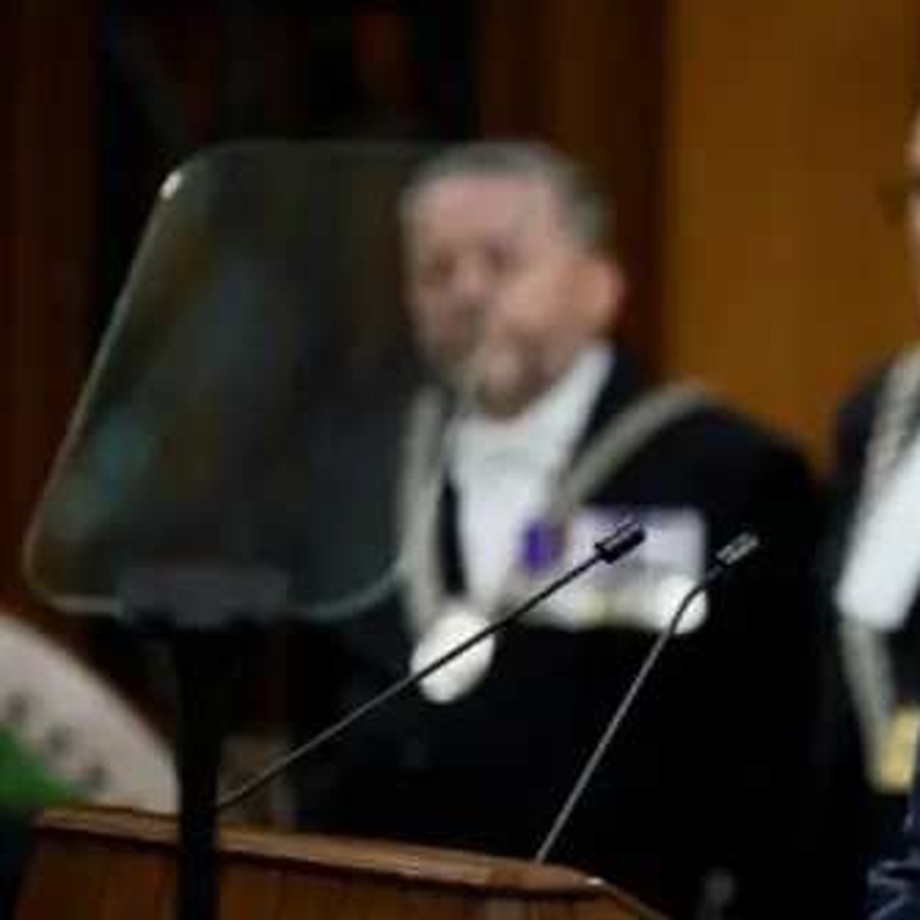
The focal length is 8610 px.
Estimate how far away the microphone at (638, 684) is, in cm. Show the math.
Edge pixels: (751, 533), (533, 856)
Actual size across the view ≈ 30.0 cm
Size in the image = √((751 − 533)² + (856 − 533)²) = 390 px
Depth = focal length × actual size / size in the image = 8610 × 30.0 / 390 = 662.3 cm
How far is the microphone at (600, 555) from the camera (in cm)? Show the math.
Edge pixels: (217, 810), (640, 528)
Actual size across the view ≈ 38.8 cm
Size in the image = √((640 − 217)² + (810 − 528)²) = 508 px
Depth = focal length × actual size / size in the image = 8610 × 38.8 / 508 = 657.6 cm
